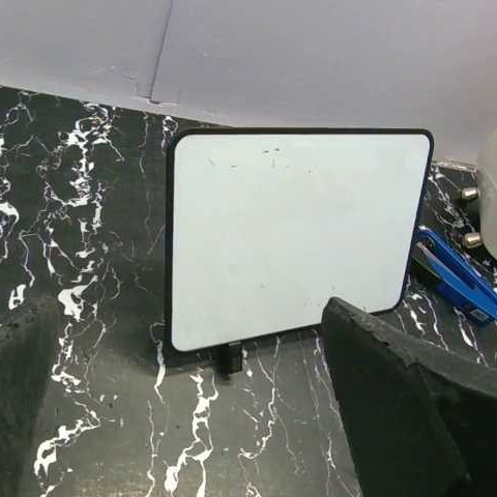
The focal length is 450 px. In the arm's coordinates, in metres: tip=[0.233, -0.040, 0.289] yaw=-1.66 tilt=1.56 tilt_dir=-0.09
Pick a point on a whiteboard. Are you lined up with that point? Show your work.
Whiteboard: pixel (293, 201)
Going straight down, the gripper lands at: (96, 486)
Offset right in the image ≈ 0.136 m
Offset up in the image ≈ 0.222 m
Image right, in the arm's axes = (cos(yaw), sin(yaw)) = (cos(-1.66), sin(-1.66)) = (-0.089, -0.996)
Image up, in the arm's axes = (-sin(yaw), cos(yaw)) = (0.996, -0.089)
Move = offset right × image right + offset up × image up = 0.136 × (-0.089, -0.996) + 0.222 × (0.996, -0.089) = (0.209, -0.155) m
Target = tip + move = (0.233, -0.040) + (0.209, -0.155) = (0.442, -0.195) m
Distance to move = √(0.209² + (-0.155)²) = 0.260 m
Lined up (within 0.02 m)? 0.260 ≥ 0.02, so no
